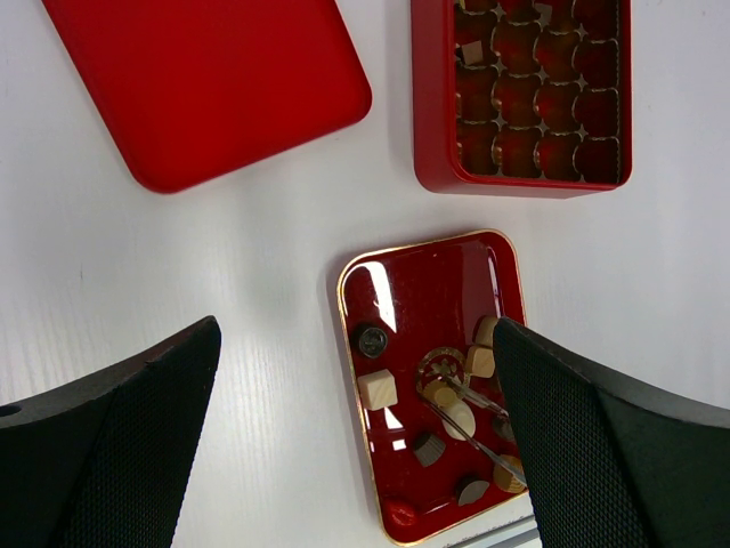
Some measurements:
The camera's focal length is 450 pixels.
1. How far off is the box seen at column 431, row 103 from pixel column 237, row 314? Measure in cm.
21.7 centimeters
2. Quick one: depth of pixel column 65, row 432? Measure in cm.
7.2 centimeters
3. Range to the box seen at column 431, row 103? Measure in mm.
344 millimeters
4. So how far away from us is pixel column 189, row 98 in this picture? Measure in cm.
30.8 centimeters
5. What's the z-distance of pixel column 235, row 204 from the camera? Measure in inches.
12.7 inches
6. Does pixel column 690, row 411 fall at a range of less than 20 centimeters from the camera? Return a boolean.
true
